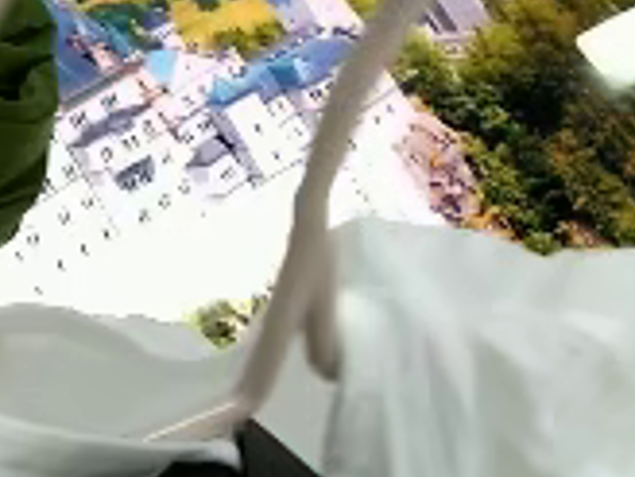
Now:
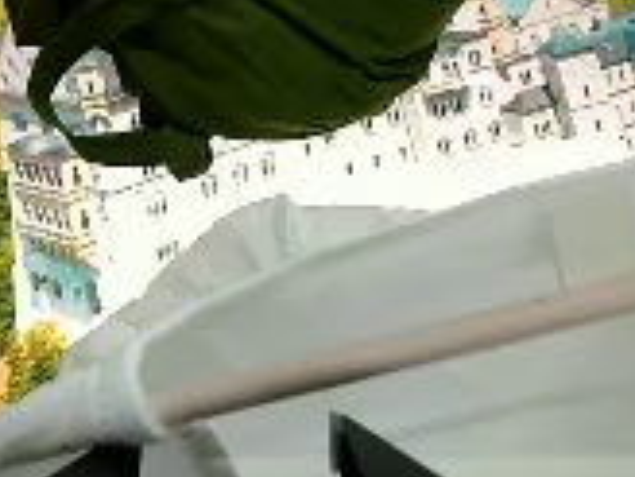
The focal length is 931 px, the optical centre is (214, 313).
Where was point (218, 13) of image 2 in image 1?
out of view
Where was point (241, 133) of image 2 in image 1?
out of view
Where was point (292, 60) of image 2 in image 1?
out of view
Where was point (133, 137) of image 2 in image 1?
out of view
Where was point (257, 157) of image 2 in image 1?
out of view
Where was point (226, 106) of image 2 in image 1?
out of view
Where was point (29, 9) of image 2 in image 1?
out of view
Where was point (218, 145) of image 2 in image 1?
out of view
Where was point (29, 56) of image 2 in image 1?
out of view
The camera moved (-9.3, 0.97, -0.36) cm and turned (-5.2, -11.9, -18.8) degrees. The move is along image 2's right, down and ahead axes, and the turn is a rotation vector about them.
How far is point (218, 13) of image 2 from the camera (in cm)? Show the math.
Match in image 1: out of view, so can't triangulate
Depth by eye ≈ 60.4 cm
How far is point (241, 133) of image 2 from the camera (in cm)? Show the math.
Match in image 1: out of view, so can't triangulate
Depth by eye ≈ 63.3 cm
